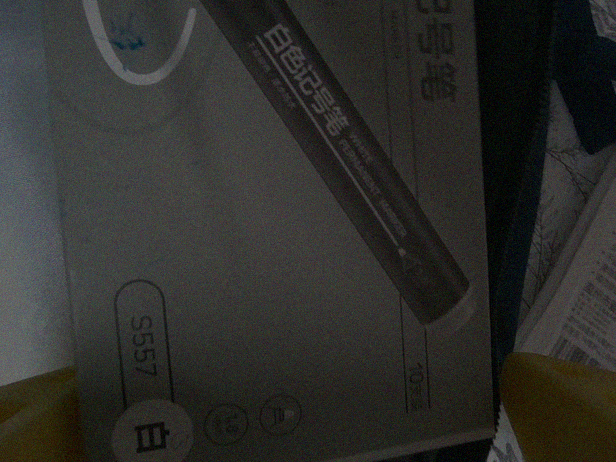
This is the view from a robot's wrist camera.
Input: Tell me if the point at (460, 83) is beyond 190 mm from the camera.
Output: no
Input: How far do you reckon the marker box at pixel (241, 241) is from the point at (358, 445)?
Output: 51 mm
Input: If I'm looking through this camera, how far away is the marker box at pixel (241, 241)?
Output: 72 mm
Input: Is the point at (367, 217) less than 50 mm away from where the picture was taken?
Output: no
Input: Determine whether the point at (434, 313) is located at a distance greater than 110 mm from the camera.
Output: no
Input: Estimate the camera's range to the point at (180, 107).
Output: 68 mm
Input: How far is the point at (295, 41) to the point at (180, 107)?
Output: 25 mm
